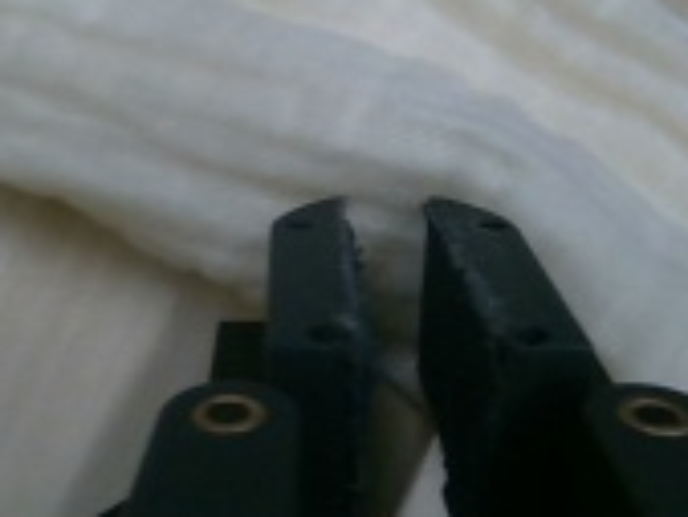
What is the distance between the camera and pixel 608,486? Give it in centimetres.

6.8

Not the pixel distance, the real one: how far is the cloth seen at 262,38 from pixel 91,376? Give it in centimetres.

4.9

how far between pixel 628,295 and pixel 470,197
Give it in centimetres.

2.2

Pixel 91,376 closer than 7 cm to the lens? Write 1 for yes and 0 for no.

0

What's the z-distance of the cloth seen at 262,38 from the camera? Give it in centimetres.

11.5

